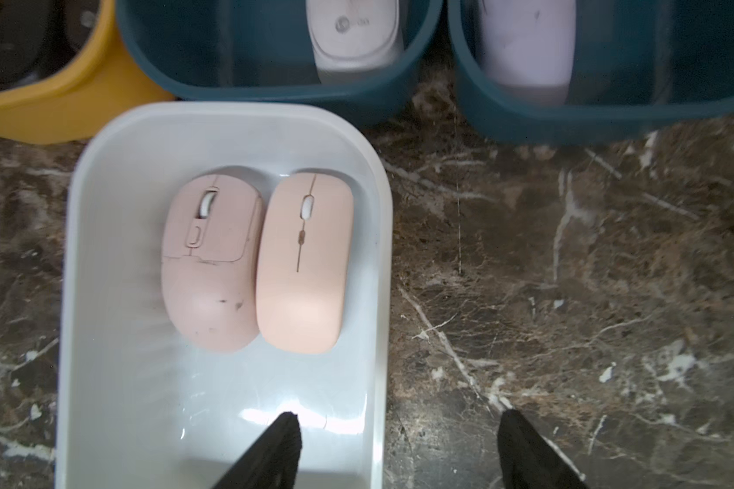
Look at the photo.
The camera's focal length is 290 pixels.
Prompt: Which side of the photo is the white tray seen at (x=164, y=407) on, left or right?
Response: Left

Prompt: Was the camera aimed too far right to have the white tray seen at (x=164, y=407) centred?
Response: Yes

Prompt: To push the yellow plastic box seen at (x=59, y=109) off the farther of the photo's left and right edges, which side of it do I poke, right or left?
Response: Left

